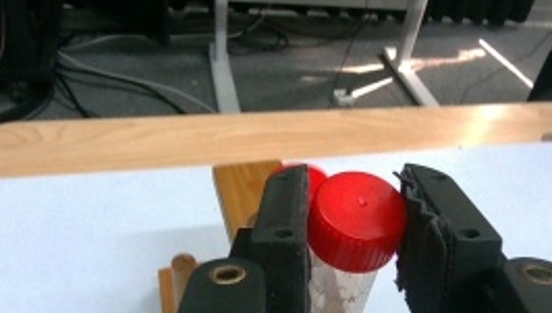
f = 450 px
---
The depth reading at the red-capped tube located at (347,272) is 9.2 cm.
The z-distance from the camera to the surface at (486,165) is 38.5 cm.
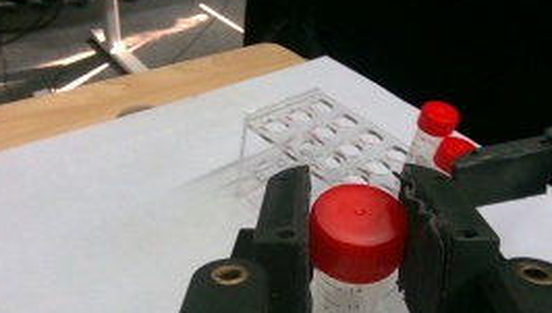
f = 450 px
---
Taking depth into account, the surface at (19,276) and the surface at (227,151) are 18.2 cm apart.
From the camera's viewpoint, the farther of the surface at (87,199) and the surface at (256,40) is the surface at (256,40).
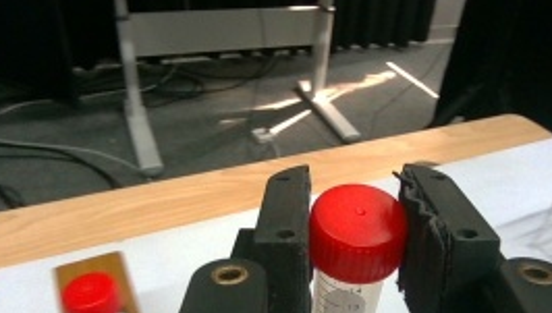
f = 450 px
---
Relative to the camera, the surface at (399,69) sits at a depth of 231.2 cm.
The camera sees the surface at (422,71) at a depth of 231.7 cm.
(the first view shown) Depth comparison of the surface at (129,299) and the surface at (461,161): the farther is the surface at (461,161).
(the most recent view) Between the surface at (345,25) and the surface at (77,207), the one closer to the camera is the surface at (77,207).
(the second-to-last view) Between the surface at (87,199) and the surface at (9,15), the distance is 189.9 cm.
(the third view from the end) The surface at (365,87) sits 171.5 cm from the camera.
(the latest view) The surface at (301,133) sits 173.0 cm from the camera.
